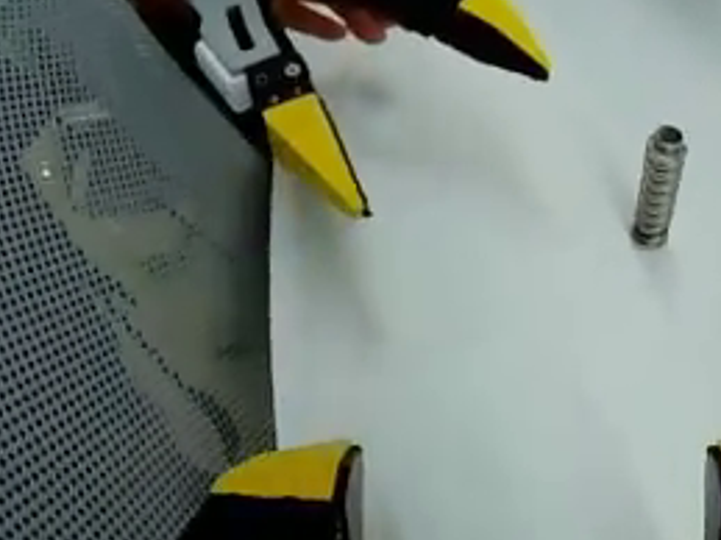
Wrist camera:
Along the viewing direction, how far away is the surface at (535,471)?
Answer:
I'd say 7.2 inches.
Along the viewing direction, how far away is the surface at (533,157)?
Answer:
I'd say 11.0 inches.
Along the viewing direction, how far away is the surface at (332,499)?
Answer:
I'd say 3.8 inches.
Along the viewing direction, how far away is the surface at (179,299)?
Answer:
I'd say 10.3 inches.
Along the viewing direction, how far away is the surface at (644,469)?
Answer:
I'd say 6.8 inches.
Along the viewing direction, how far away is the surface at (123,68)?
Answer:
I'd say 10.0 inches.
